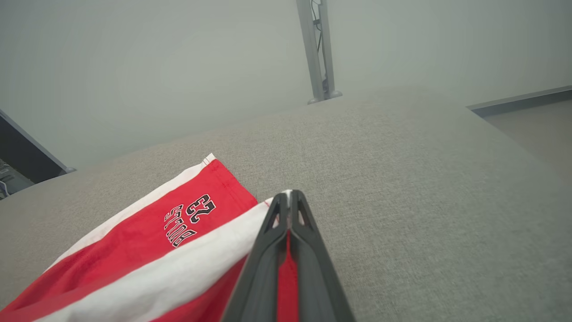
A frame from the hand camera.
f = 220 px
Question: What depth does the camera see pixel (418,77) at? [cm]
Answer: approximately 63.7 cm

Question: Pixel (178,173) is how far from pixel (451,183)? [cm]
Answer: approximately 33.8 cm

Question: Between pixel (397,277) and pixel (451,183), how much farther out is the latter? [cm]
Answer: approximately 4.4 cm

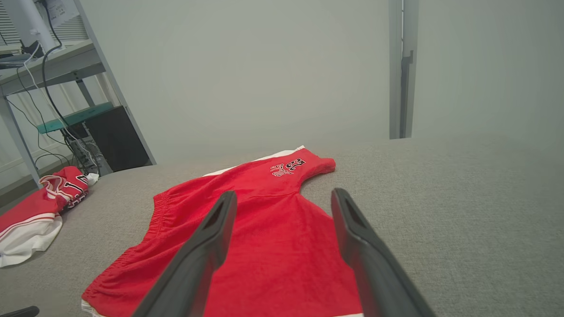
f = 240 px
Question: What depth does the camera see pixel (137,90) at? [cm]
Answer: approximately 86.3 cm

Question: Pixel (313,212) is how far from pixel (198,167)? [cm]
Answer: approximately 34.0 cm

